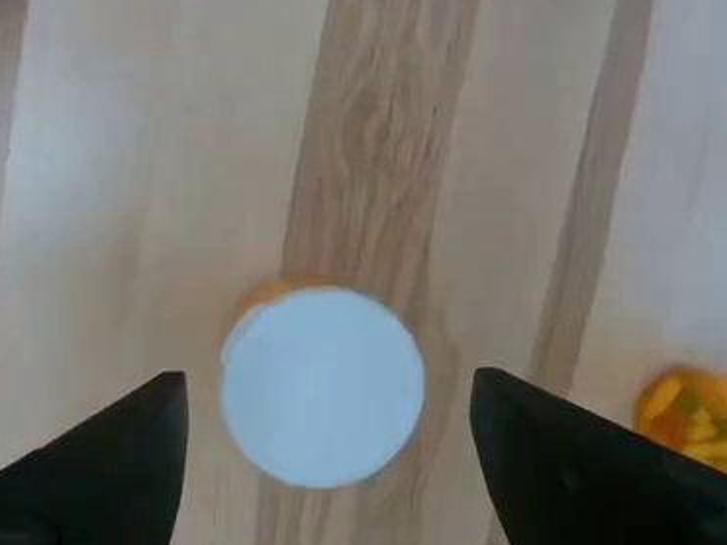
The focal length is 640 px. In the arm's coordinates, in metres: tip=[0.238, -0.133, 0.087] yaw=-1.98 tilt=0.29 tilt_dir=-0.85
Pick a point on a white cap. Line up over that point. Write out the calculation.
White cap: pixel (320, 351)
Going straight down, the gripper lands at: (307, 363)
Offset right in the image ~ 0.003 m
Offset up in the image ~ 0.003 m
Image right, in the arm's axes = (cos(yaw), sin(yaw)) = (cos(-1.98), sin(-1.98)) = (-0.398, -0.917)
Image up, in the arm's axes = (-sin(yaw), cos(yaw)) = (0.917, -0.398)
Move = offset right * image right + offset up * image up = 0.003 * (-0.398, -0.917) + 0.003 * (0.917, -0.398) = (0.002, -0.004) m
Target = tip + move = (0.238, -0.133) + (0.002, -0.004) = (0.240, -0.137) m
Length of the move = sqrt(0.002**2 + (-0.004)**2) = 0.004 m
Lined up to begin with (within 0.02 m)? 0.004 < 0.02, so yes
